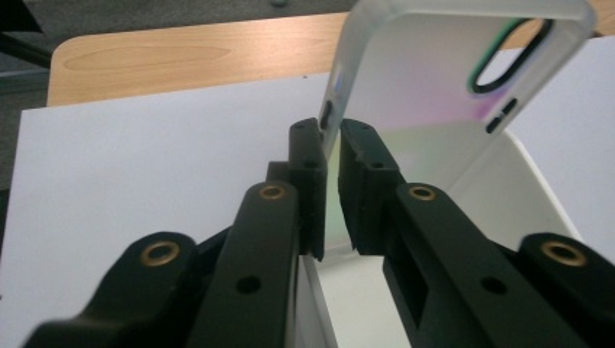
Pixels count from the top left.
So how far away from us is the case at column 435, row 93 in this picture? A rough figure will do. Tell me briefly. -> Somewhere near 11 centimetres.
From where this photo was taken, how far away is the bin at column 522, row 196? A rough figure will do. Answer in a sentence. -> It's 13 centimetres away.
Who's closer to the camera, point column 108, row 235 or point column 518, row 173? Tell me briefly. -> Going with point column 518, row 173.
